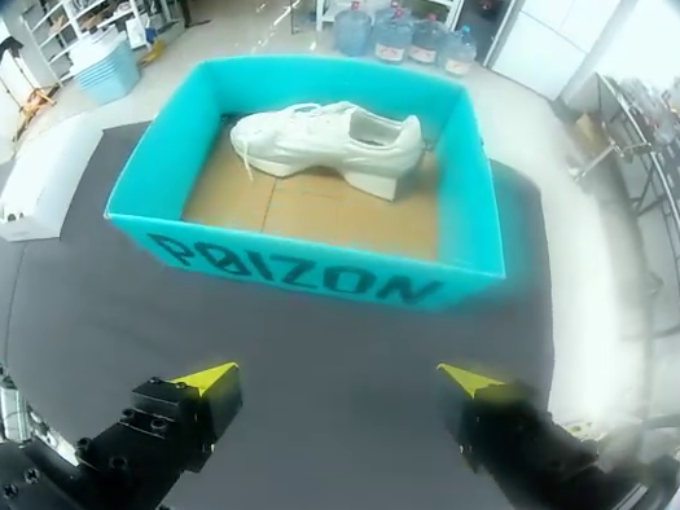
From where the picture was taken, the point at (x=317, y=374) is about 318 millimetres away.
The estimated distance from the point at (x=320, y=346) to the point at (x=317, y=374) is 37 millimetres.
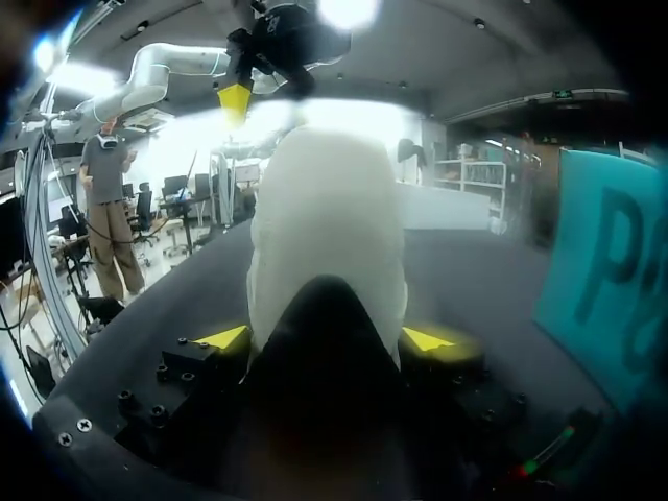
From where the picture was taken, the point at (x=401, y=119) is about 3945 millimetres away.
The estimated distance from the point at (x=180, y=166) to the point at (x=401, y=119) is 4951 millimetres.
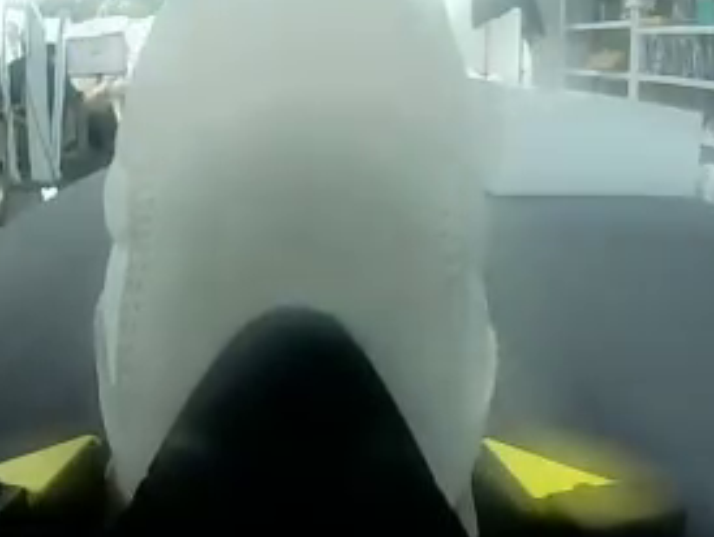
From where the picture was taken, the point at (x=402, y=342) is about 89 millimetres away.
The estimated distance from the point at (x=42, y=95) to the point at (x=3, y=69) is 205 millimetres.
